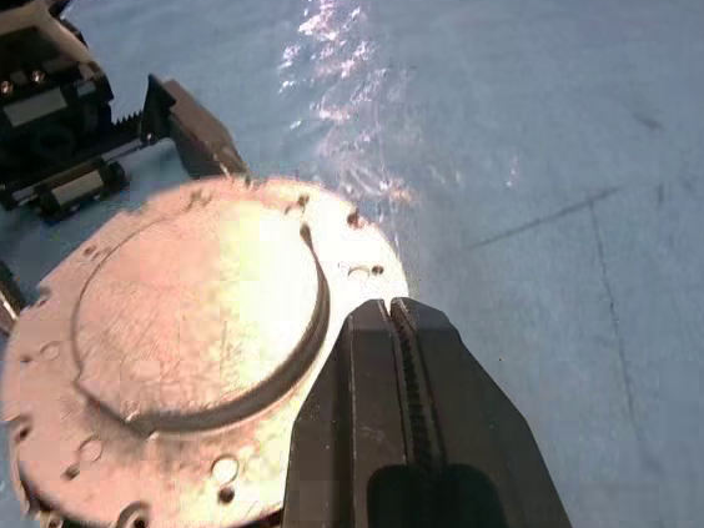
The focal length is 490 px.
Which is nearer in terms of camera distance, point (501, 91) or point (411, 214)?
point (411, 214)

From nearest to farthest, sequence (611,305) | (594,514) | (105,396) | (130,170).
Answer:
(105,396) < (594,514) < (611,305) < (130,170)

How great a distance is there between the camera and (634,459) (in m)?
0.126

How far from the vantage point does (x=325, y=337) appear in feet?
0.327

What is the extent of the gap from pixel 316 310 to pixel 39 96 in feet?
0.408

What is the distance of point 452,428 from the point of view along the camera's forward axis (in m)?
0.064

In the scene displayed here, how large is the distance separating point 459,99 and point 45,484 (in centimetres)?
20.7

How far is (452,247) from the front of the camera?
17.2 cm

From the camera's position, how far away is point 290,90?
0.239 m

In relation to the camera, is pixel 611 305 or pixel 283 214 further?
pixel 611 305

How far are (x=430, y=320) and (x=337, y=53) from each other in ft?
0.692

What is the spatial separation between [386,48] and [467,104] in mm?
62

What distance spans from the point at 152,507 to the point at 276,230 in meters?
0.062

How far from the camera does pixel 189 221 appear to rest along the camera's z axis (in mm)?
120

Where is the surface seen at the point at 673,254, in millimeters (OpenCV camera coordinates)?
(104, -3, 163)

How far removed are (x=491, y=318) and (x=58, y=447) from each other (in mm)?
118

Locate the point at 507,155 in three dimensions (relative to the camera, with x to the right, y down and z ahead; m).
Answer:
(0.062, -0.043, 0.198)

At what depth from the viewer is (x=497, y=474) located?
2.34 inches

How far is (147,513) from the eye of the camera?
0.086 metres

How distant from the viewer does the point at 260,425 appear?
87mm

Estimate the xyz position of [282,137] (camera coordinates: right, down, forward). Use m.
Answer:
(-0.030, -0.055, 0.216)

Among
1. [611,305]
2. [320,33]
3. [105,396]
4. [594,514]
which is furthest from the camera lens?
[320,33]

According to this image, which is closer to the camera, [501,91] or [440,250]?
[440,250]
